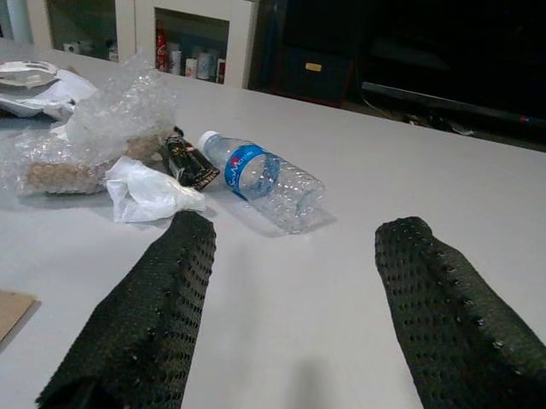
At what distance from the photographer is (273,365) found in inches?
7.53

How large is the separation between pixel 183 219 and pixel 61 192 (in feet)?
0.850

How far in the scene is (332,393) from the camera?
7.22 inches

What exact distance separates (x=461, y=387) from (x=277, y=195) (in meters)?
0.249

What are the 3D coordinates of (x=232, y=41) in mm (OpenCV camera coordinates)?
(-112, -495, 1072)

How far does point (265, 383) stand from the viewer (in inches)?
7.18

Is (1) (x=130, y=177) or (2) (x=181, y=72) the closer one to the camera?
(1) (x=130, y=177)

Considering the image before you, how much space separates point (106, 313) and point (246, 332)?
158mm

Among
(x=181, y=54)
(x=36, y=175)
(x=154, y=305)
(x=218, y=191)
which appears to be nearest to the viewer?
(x=154, y=305)

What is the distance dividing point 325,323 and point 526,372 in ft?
0.588

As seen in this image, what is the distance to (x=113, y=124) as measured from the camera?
0.884 ft

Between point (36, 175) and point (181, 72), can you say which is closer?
point (36, 175)

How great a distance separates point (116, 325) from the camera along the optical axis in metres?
0.058

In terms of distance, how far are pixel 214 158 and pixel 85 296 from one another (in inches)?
7.14

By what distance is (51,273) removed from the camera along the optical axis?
222 millimetres

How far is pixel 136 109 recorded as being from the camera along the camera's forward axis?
26.9cm

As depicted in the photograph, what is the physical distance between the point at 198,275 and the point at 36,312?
166 mm

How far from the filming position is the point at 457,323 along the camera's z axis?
0.207ft

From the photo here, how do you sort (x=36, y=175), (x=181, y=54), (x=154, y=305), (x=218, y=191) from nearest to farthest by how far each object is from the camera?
(x=154, y=305)
(x=36, y=175)
(x=218, y=191)
(x=181, y=54)

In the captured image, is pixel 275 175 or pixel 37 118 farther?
pixel 37 118

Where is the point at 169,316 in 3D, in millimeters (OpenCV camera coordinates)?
(-18, 21, 64)

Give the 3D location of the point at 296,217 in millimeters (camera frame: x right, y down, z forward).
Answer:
(24, 14, 302)

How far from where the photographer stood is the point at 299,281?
25.4 centimetres
